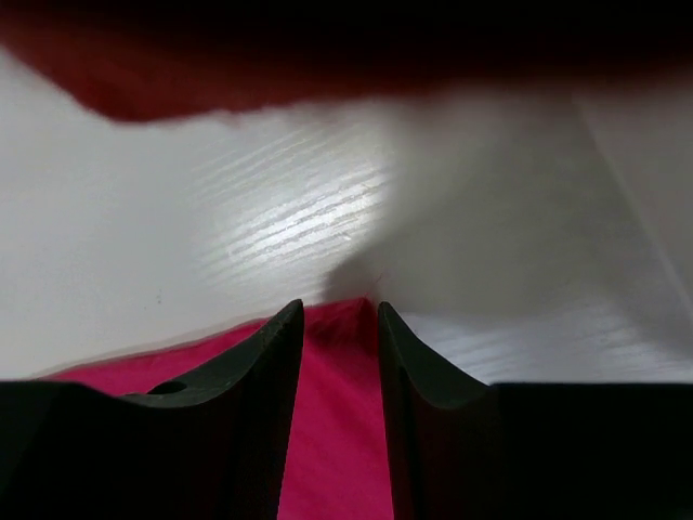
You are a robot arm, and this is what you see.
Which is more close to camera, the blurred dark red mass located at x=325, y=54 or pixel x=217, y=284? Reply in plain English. The blurred dark red mass located at x=325, y=54, it seems.
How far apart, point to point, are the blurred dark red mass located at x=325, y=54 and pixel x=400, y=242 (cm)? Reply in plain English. Best guess: 6.5 cm.
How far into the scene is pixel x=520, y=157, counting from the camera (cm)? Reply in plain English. Roughly 12.7 cm.
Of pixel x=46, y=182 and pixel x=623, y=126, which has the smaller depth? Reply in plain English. That's pixel x=623, y=126.
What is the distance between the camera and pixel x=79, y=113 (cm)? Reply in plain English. 16.5 cm.
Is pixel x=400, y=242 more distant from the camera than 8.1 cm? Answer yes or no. yes
